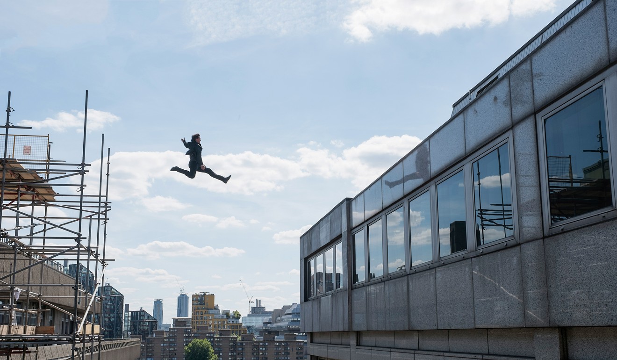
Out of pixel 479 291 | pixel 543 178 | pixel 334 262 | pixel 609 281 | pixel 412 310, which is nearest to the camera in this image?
pixel 609 281

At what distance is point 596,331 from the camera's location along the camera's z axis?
25.6 feet

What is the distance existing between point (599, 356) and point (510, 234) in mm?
2439

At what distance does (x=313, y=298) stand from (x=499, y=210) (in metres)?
14.8

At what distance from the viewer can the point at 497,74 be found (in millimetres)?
13898

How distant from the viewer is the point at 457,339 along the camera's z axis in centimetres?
1172

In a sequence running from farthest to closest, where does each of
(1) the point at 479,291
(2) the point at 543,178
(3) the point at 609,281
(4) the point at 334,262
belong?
(4) the point at 334,262, (1) the point at 479,291, (2) the point at 543,178, (3) the point at 609,281

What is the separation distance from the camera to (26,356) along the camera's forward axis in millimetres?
15945

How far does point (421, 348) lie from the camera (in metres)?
13.4

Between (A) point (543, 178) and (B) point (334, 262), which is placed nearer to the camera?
(A) point (543, 178)

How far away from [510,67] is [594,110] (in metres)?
5.77

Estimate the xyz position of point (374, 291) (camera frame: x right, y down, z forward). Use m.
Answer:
(1.72, 2.89, 16.38)

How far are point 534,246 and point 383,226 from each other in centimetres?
753

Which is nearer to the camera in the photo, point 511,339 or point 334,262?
point 511,339

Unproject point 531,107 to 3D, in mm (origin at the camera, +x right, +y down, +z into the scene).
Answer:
(3281, -1062, 9242)

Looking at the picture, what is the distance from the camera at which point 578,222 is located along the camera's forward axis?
8.04 meters

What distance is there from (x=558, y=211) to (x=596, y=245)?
954 mm

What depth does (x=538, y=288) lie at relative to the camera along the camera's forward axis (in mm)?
8727

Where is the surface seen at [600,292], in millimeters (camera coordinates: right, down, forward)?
(3497, 1344, 7520)

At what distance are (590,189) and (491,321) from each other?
3071 millimetres

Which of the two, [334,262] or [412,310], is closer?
[412,310]

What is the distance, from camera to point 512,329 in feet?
32.0

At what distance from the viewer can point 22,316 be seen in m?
22.8
